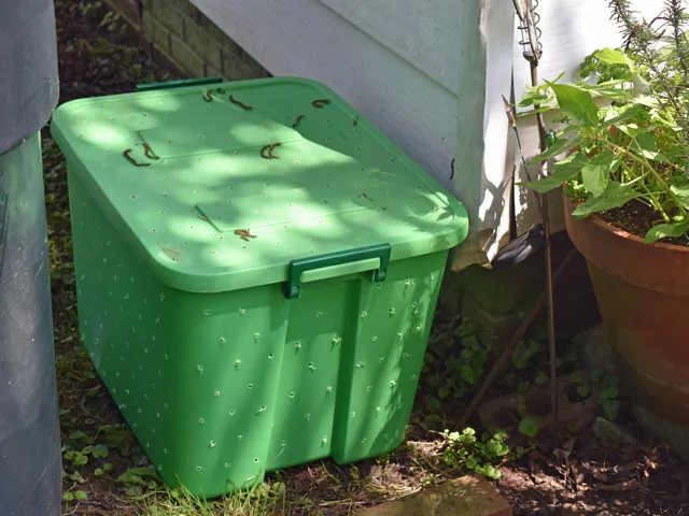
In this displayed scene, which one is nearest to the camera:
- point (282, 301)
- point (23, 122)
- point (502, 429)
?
point (23, 122)

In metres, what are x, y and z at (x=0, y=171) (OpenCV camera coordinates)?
(-0.53, -0.13, 1.67)

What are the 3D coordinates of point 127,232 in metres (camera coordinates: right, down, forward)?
(-0.50, -0.06, 2.48)

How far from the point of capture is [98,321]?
3.06 metres

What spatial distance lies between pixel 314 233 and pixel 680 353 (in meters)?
0.97

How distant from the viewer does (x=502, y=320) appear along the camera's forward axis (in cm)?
318

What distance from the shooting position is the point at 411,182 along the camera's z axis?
9.11ft

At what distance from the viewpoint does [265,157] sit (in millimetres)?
2816

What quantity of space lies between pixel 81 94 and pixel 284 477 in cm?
265

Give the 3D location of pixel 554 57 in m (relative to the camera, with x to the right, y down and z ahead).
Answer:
(0.55, -0.53, 2.84)

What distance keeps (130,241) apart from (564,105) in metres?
1.04

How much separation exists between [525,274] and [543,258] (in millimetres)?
69

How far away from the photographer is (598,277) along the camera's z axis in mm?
2789

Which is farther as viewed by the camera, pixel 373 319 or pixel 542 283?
pixel 542 283

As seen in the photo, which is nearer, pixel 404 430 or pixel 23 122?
pixel 23 122

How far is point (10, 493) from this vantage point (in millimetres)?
1933

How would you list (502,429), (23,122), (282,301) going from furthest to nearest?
(502,429) > (282,301) > (23,122)

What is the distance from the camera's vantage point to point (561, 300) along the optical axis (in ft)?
10.8

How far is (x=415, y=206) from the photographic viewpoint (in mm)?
2676

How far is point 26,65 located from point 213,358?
1033mm

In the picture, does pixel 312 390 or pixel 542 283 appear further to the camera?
pixel 542 283

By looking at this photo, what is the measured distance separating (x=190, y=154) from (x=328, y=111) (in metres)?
0.47

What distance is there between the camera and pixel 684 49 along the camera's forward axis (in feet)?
8.14
